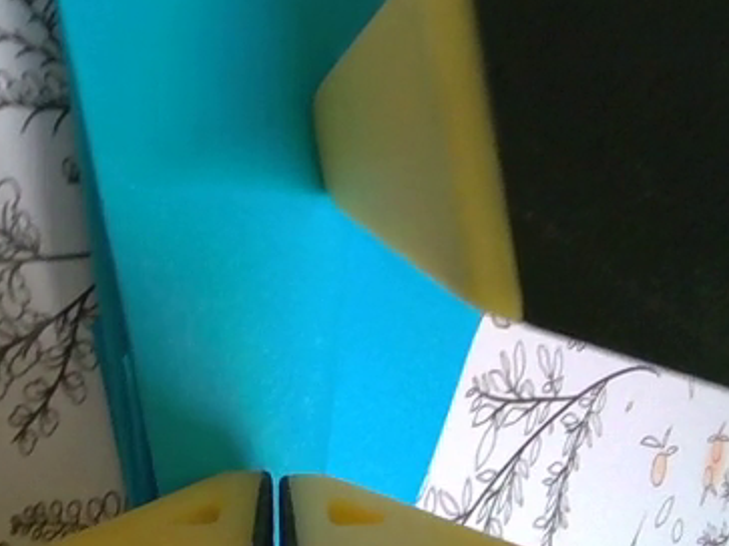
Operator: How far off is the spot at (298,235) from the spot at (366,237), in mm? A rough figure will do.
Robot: 14 millimetres
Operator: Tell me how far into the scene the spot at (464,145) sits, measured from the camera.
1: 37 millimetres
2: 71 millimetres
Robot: 2
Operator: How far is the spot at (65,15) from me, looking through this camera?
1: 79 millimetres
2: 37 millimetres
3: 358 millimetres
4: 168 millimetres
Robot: 1
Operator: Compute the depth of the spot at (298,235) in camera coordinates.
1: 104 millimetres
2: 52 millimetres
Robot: 1
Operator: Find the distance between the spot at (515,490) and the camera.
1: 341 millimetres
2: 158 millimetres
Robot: 2
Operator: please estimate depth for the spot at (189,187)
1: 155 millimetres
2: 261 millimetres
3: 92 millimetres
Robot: 3
